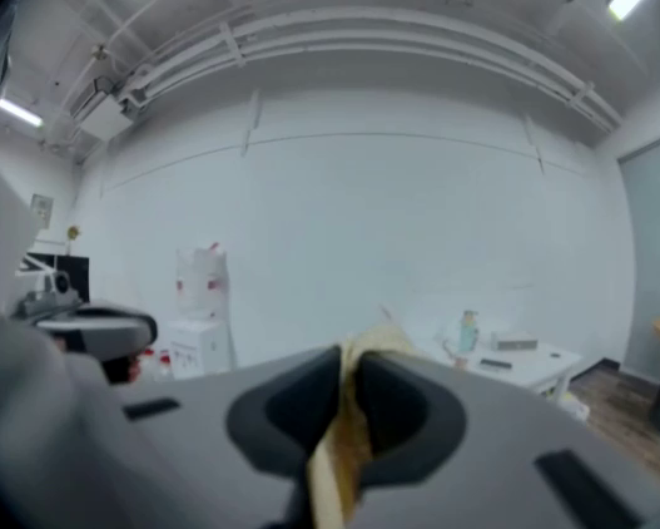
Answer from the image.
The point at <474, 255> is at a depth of 1017 mm.
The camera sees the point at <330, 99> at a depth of 1209 mm.
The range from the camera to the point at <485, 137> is 1000 mm.
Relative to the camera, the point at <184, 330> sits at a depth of 985 mm.
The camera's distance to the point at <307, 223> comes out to 1183 mm.
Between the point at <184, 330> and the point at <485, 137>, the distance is 2508 mm.
